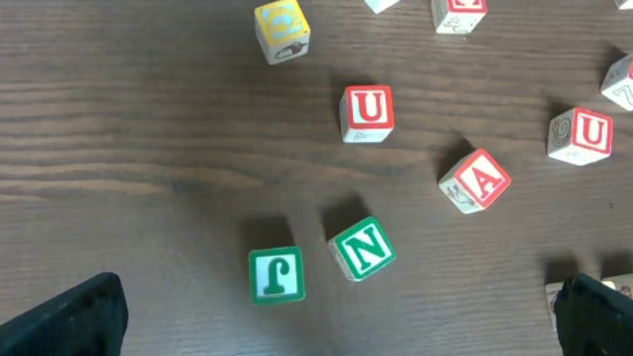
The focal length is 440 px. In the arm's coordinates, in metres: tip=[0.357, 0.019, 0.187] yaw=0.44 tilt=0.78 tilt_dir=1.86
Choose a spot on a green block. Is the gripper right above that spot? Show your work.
Green block: at (275, 263)
Where the gripper would land: (292, 292)
Gap right in the image: about -0.011 m
Gap up in the image: about 0.016 m
Image right, in the arm's axes = (cos(yaw), sin(yaw)) = (cos(0.44), sin(0.44)) = (0.905, 0.426)
Image up, in the arm's axes = (-sin(yaw), cos(yaw)) = (-0.426, 0.905)
Move = gap right * image right + gap up * image up = -0.011 * (0.905, 0.426) + 0.016 * (-0.426, 0.905) = (-0.017, 0.010) m
New position = tip + move = (0.357, 0.019) + (-0.017, 0.010) = (0.340, 0.029) m
Length of the move = sqrt((-0.017)^2 + 0.010^2) = 0.01972 m
Lined up (within 0.02 m)? 0.01972 < 0.02, so yes
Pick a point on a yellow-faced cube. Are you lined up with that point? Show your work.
Yellow-faced cube: at (282, 22)
Where the gripper would land: (292, 292)
Gap right in the image: about -0.014 m
Gap up in the image: about 0.172 m
Image right, in the arm's axes = (cos(yaw), sin(yaw)) = (cos(0.44), sin(0.44)) = (0.905, 0.426)
Image up, in the arm's axes = (-sin(yaw), cos(yaw)) = (-0.426, 0.905)
Move = gap right * image right + gap up * image up = -0.014 * (0.905, 0.426) + 0.172 * (-0.426, 0.905) = (-0.086, 0.150) m
New position = tip + move = (0.357, 0.019) + (-0.086, 0.150) = (0.271, 0.169) m
Length of the move = sqrt((-0.086)^2 + 0.150^2) = 0.173 m
Lined up (within 0.02 m)? 0.173 >= 0.02, so no
